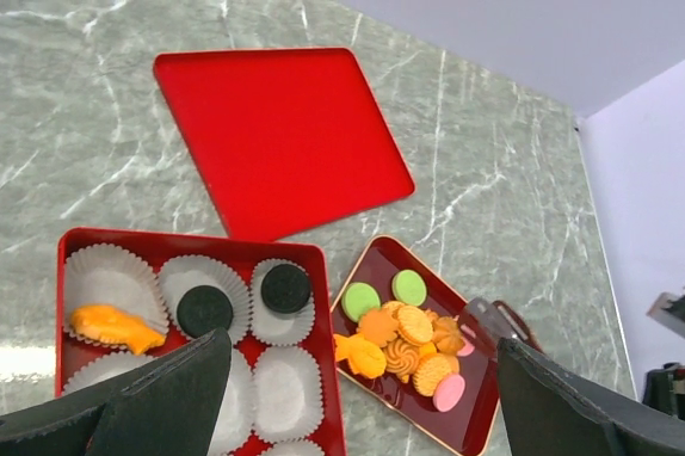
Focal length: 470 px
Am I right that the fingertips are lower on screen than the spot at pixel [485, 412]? no
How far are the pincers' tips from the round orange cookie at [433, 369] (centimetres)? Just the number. 36.2
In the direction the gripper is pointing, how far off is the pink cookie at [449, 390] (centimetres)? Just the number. 16.0
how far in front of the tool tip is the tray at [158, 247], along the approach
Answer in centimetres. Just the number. 17.4
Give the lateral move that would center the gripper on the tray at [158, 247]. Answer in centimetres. 17.1 to the left
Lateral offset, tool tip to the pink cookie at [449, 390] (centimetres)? 7.9 to the right
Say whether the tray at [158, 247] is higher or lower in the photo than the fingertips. higher
